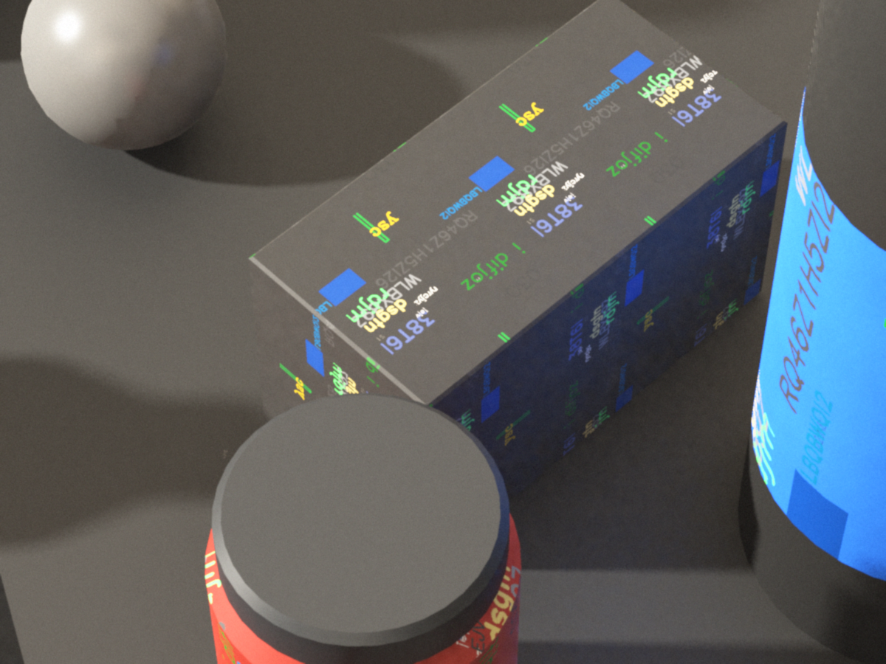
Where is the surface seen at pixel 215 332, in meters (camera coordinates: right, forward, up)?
(-0.061, 0.718, 0.000)

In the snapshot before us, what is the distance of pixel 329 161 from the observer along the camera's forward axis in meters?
0.753

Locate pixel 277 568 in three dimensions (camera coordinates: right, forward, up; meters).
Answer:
(-0.034, 0.543, -0.048)

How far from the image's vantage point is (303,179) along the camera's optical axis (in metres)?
0.749

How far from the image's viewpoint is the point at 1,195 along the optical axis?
74.6 centimetres

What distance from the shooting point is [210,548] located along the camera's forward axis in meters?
0.568

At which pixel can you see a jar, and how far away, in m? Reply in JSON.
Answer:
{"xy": [363, 541], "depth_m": 0.547}

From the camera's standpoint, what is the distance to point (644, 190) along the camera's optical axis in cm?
65.4

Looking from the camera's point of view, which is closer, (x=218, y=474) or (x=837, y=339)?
(x=837, y=339)

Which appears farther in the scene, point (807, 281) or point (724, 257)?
point (724, 257)

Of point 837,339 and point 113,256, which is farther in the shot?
point 113,256

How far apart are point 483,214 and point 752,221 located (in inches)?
3.19

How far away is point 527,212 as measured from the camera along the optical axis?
2.133ft

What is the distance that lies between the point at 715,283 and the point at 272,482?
0.183 metres

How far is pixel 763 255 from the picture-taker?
2.329ft

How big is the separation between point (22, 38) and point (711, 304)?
0.202 meters

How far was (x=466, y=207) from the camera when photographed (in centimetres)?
65.1

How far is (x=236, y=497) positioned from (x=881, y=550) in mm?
158
